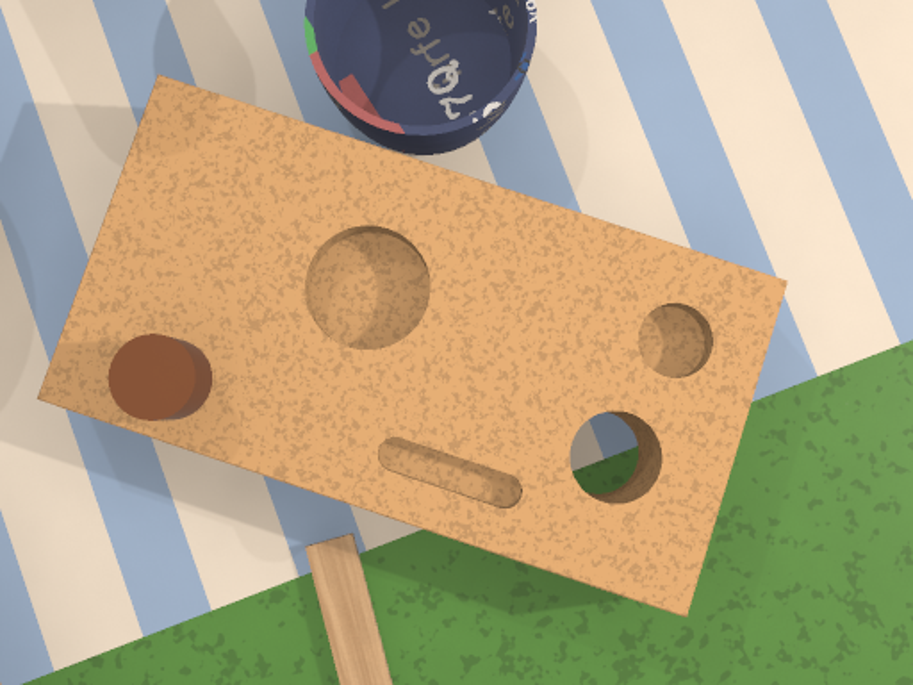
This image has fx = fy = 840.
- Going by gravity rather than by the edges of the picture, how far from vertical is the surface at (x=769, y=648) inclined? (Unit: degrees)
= 90
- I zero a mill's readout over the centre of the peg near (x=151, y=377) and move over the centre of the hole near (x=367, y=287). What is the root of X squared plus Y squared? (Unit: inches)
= 2.5
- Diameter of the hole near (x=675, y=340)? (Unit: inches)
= 0.9
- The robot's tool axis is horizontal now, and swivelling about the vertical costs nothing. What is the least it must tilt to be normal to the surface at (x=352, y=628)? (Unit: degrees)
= 90
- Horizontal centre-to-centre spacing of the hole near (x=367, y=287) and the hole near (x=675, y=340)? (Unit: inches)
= 3.7
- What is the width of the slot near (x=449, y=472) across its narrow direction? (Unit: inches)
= 0.4
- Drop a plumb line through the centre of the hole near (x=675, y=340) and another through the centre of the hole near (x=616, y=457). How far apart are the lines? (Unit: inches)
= 1.6
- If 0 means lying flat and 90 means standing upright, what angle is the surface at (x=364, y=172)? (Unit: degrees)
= 0
